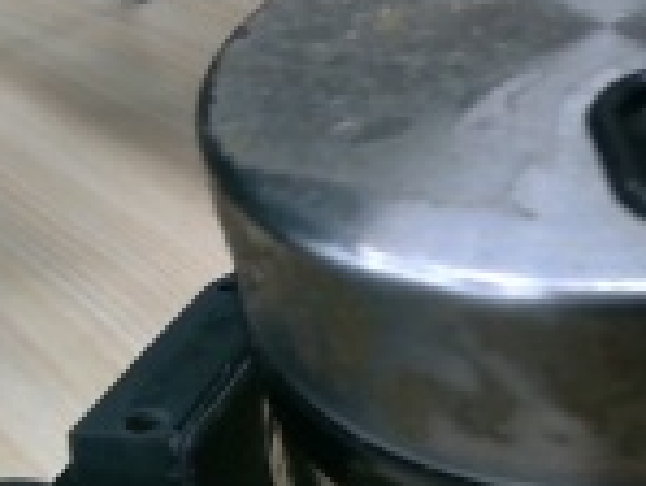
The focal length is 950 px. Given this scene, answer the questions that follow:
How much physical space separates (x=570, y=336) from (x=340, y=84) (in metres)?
0.02

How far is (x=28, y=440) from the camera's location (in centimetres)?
20.1

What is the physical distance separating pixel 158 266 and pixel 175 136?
0.203 feet

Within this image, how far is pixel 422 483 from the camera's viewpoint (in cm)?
4.8

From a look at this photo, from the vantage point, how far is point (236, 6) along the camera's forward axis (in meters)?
0.36

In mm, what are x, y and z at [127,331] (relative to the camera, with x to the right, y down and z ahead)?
(-41, 20, 222)

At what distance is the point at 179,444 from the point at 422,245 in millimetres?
35

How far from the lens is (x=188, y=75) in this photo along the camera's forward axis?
0.32 m

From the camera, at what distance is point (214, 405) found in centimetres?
7.4

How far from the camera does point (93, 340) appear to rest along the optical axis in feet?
0.73

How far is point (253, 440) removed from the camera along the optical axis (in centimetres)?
8.1

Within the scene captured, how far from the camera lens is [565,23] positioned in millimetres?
53

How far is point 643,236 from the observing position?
0.04 metres

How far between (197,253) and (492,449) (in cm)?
19.9

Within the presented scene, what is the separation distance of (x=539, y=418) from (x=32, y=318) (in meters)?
0.20

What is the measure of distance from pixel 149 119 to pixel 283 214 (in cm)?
26.2

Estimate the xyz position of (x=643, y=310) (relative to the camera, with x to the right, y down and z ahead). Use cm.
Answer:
(1.3, 0.3, 3.7)

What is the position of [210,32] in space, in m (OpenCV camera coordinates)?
(-0.037, -0.073, 0.342)
